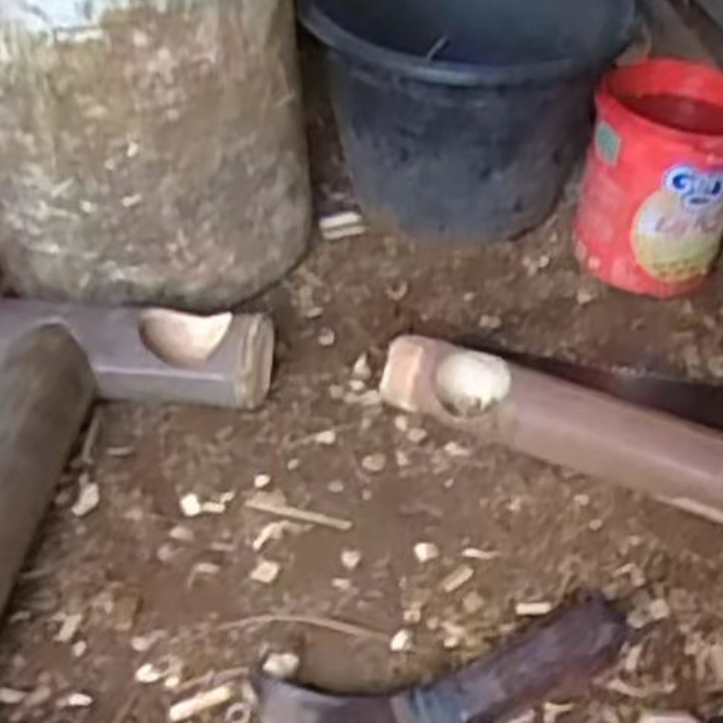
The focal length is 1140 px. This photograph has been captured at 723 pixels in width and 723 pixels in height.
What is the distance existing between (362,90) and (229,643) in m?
0.451

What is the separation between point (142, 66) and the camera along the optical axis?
78.5cm

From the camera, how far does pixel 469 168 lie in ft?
3.133

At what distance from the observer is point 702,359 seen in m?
0.918

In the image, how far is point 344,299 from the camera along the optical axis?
96.5 cm

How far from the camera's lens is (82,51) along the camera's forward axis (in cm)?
76.9

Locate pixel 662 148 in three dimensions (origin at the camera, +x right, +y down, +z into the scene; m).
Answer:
(0.236, -0.167, 0.879)

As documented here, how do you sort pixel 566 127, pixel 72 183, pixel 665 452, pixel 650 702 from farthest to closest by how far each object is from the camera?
pixel 566 127
pixel 72 183
pixel 665 452
pixel 650 702

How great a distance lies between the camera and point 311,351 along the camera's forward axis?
2.983 feet

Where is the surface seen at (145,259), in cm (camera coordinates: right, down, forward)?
(-15.9, -7.5, 88.9)

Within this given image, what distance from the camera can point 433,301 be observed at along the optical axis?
96.8 cm

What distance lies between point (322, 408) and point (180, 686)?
250 millimetres

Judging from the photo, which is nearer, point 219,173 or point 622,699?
point 622,699

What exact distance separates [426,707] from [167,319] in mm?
351

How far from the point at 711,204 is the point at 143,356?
0.464 metres

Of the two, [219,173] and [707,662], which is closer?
[707,662]

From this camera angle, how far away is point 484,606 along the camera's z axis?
0.727 m

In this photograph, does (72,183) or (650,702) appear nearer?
(650,702)

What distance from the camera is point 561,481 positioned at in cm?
80.2

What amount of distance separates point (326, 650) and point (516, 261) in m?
0.446

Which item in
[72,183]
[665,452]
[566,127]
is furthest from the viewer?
[566,127]

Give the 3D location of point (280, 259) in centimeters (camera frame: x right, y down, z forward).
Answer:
(-6.4, -8.3, 95.5)

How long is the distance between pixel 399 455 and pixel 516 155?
28.8 centimetres
